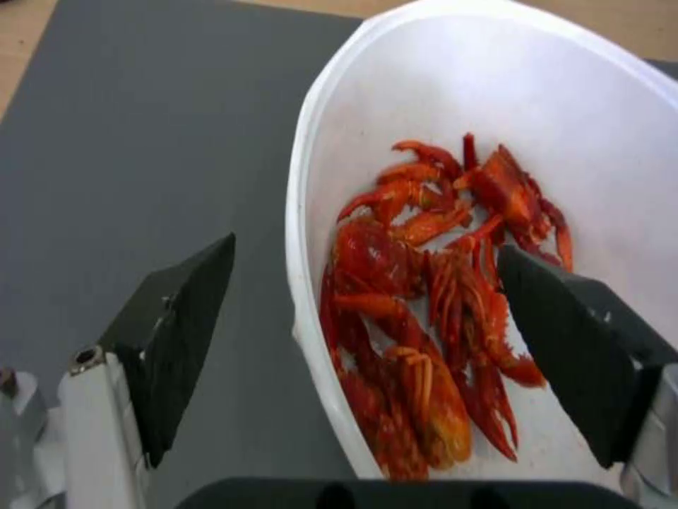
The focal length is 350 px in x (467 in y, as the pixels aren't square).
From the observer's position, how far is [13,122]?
0.22 metres

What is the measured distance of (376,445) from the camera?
0.495 ft

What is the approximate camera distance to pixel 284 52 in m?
0.29

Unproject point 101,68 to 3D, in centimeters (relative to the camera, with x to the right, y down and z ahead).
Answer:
(-17.9, -10.4, 25.5)

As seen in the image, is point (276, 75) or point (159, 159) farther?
point (276, 75)

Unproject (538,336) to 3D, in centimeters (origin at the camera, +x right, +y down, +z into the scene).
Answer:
(5.8, 1.8, 9.8)

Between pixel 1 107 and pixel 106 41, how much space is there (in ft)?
0.26

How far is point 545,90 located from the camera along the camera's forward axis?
199 millimetres

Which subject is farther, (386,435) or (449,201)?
(449,201)

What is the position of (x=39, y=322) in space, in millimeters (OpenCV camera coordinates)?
(-156, 27, 176)

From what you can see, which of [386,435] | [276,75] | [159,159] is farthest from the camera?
[276,75]

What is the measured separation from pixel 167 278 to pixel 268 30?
256 mm

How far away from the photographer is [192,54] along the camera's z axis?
276 millimetres

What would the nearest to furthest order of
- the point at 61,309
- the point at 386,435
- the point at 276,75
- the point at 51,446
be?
the point at 51,446 < the point at 386,435 < the point at 61,309 < the point at 276,75

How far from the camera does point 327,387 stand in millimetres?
99

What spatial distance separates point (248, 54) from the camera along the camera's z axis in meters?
0.28

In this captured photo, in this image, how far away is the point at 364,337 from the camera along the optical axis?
17.5cm

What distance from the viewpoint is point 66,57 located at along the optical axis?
0.25 meters

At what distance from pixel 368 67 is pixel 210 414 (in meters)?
0.15

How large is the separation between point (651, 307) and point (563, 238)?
5.1 centimetres

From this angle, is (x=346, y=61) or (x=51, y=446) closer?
(x=51, y=446)

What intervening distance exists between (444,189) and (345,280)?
0.08 m

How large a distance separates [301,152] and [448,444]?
11.6 cm
